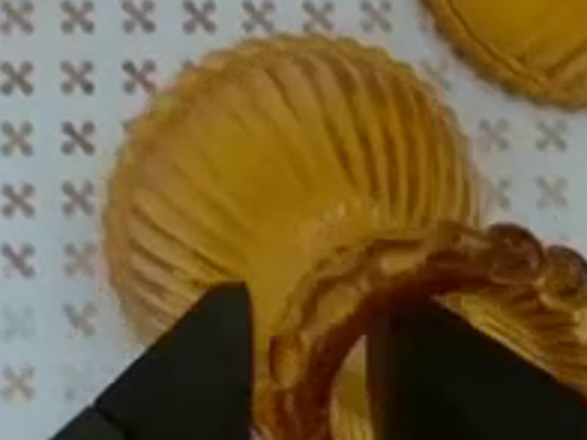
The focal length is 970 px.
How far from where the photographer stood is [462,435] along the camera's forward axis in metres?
0.077

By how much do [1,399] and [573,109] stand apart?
118mm

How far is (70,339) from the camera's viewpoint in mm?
179

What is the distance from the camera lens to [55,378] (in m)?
0.179

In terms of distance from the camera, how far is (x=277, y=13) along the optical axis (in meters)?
0.179

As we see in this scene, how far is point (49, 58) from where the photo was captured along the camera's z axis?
17.5 cm

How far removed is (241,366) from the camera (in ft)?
0.283

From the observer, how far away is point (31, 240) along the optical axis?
17.6 cm

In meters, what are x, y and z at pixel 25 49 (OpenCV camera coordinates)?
(-0.049, -0.031, 0.174)

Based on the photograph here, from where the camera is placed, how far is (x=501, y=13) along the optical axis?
0.166 meters

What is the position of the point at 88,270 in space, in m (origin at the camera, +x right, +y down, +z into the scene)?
(-0.038, 0.009, 0.178)

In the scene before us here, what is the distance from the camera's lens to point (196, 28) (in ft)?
0.583

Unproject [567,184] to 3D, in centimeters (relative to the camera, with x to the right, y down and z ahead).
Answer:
(5.2, -0.7, 18.9)
